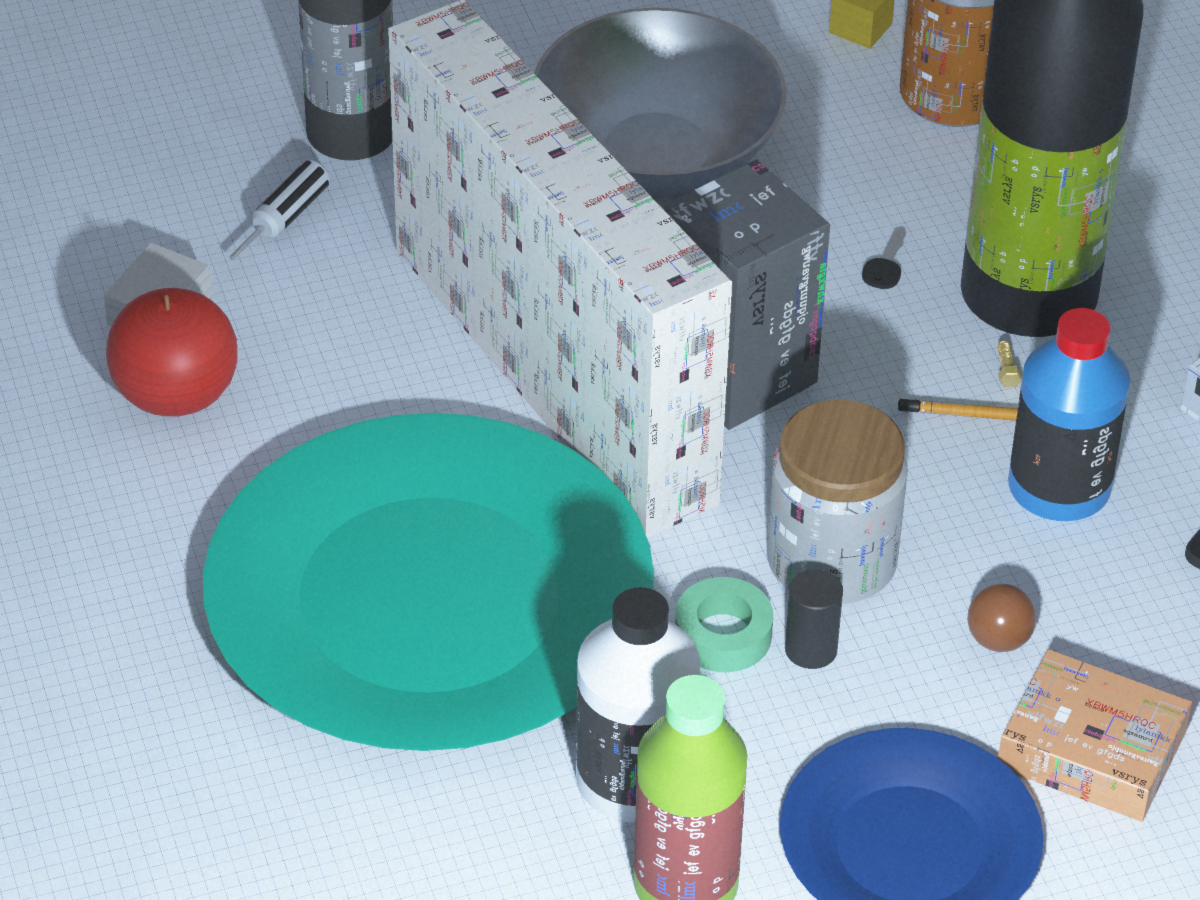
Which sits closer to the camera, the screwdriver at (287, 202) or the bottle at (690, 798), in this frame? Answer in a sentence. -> I'd say the bottle.
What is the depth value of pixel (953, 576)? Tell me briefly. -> Close to 2.13m.
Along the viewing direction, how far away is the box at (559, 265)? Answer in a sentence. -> It's 2.09m away.
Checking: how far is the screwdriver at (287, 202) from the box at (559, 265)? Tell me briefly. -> Roughly 0.29m in a straight line.
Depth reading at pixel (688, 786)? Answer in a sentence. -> Pixel (688, 786) sits about 1.87m away.
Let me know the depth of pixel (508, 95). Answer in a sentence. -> It's about 2.14m away.
